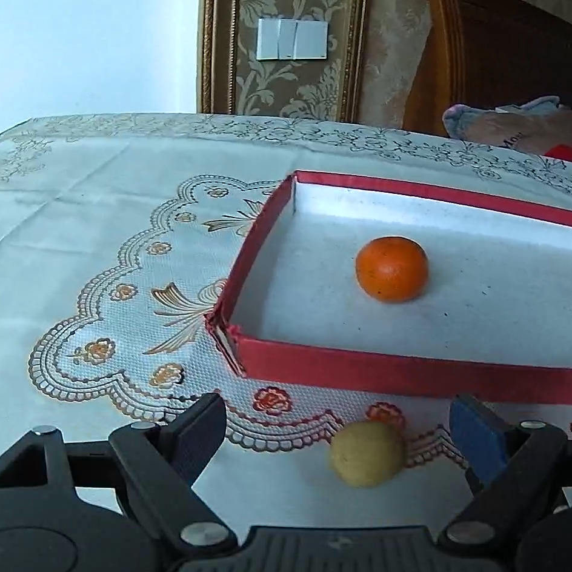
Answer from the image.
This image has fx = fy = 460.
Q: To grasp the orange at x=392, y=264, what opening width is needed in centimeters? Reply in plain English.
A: Approximately 4.2 centimetres.
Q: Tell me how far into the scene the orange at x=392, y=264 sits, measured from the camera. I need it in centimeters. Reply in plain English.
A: It's roughly 25.8 centimetres from the lens.
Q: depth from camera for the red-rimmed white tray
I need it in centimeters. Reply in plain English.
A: About 27.6 centimetres.
